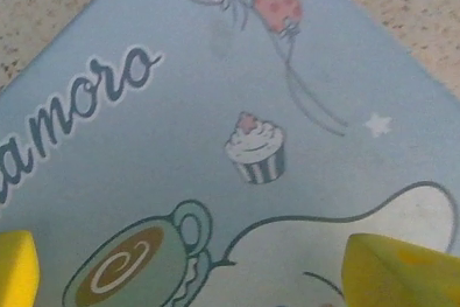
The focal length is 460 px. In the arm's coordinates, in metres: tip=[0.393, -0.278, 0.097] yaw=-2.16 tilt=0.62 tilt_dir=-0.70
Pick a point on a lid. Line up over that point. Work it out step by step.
Lid: pixel (195, 113)
Where the gripper would land: (186, 247)
Error right in the image ≈ 0.002 m
Error up in the image ≈ 0.029 m
Image right, in the arm's axes = (cos(yaw), sin(yaw)) = (cos(-2.16), sin(-2.16)) = (-0.556, -0.831)
Image up, in the arm's axes = (-sin(yaw), cos(yaw)) = (0.831, -0.556)
Move = error right × image right + error up × image up = 0.002 × (-0.556, -0.831) + 0.029 × (0.831, -0.556) = (0.023, -0.018) m
Target = tip + move = (0.393, -0.278) + (0.023, -0.018) = (0.416, -0.296) m
Length of the move = √(0.023² + (-0.018)²) = 0.029 m
Lined up to begin with (within 0.02 m)? 0.029 ≥ 0.02, so no
